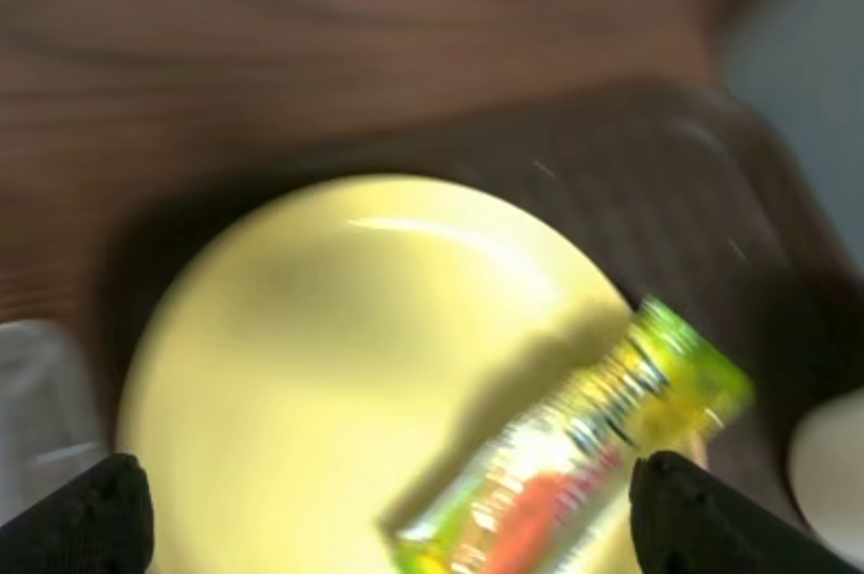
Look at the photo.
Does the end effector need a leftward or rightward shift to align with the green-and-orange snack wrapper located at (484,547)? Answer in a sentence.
Relative to the end effector, the green-and-orange snack wrapper located at (484,547) falls on the right.
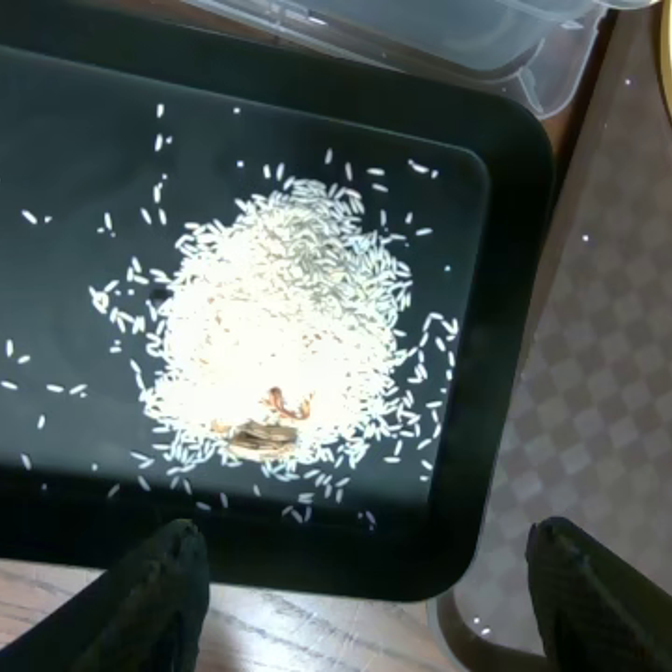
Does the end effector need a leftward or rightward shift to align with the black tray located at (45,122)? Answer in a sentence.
Relative to the end effector, the black tray located at (45,122) falls on the left.
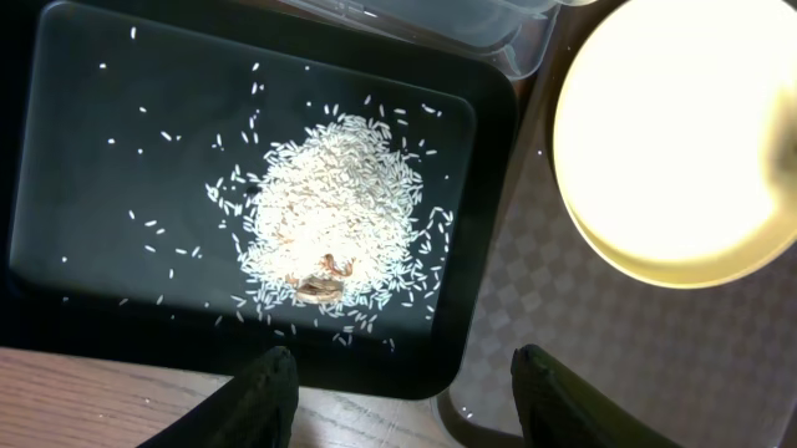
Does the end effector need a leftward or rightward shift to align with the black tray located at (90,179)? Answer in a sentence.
Relative to the end effector, the black tray located at (90,179) falls on the left.
